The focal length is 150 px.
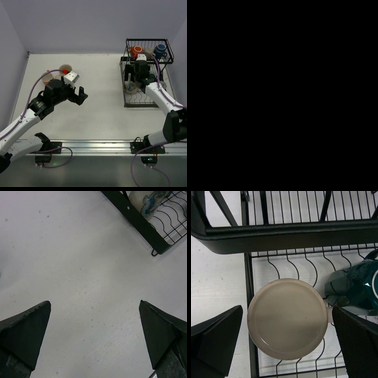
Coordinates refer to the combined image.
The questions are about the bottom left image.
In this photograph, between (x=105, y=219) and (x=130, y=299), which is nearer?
(x=130, y=299)

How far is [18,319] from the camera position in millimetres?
101

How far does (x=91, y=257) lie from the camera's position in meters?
0.413

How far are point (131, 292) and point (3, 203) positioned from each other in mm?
424

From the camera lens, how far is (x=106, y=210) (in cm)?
46.4

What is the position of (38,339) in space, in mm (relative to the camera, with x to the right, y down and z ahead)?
(-45, 45, 126)

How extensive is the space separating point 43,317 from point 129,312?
285 mm

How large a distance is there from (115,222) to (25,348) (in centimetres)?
43.4

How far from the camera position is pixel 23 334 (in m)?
0.103

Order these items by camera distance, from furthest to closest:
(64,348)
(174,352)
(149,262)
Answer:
(149,262) → (64,348) → (174,352)

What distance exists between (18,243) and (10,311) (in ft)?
0.570

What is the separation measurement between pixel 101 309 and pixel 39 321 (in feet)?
0.846

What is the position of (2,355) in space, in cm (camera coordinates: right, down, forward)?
(-4.9, 3.8, 8.3)

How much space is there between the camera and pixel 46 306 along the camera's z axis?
14.4 centimetres

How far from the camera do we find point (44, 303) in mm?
141

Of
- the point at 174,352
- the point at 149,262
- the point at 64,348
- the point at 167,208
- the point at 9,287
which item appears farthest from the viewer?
the point at 167,208

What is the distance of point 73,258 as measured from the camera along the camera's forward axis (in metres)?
0.406

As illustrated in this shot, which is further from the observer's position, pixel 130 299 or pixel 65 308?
pixel 130 299

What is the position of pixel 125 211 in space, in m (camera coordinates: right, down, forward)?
(0.089, -0.205, 0.420)

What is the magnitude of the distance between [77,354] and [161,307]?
9.70 inches

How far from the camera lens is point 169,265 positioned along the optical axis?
1.434ft

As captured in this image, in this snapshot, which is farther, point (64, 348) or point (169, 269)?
point (169, 269)

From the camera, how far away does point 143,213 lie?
403 millimetres
